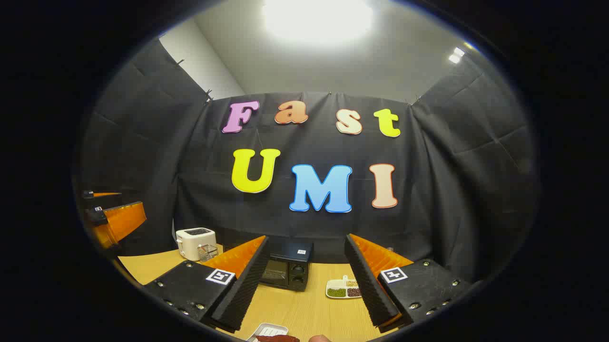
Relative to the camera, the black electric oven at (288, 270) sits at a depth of 41.1cm.
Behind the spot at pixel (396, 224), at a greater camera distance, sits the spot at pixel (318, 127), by 24.7cm.
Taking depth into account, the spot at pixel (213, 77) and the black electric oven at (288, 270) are 269.8cm apart.
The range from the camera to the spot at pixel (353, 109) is 106.5cm.
